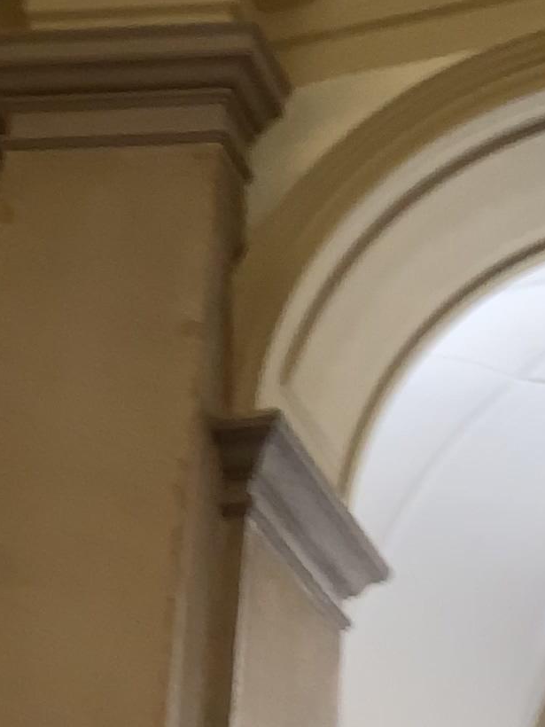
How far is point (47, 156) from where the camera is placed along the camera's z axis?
3.51 meters

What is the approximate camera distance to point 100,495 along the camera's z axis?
2992 mm

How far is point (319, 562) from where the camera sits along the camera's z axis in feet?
11.4

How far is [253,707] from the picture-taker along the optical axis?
311 centimetres

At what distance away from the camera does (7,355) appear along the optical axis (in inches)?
126

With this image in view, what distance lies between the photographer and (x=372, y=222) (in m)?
3.57

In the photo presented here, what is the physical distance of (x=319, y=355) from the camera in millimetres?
3637
